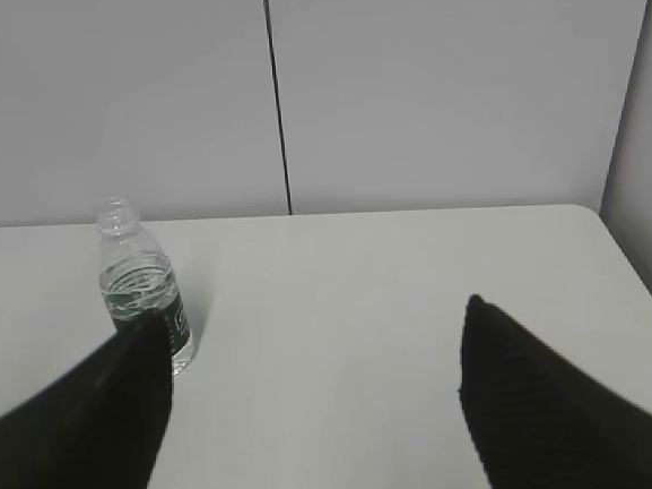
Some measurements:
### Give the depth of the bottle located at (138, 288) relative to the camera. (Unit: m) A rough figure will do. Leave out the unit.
0.46

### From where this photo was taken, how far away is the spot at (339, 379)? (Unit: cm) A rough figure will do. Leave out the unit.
52

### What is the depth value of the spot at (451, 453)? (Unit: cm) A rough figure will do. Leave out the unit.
45

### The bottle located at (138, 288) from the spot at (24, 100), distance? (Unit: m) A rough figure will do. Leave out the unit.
0.36

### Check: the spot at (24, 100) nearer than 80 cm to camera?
yep

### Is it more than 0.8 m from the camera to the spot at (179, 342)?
nope

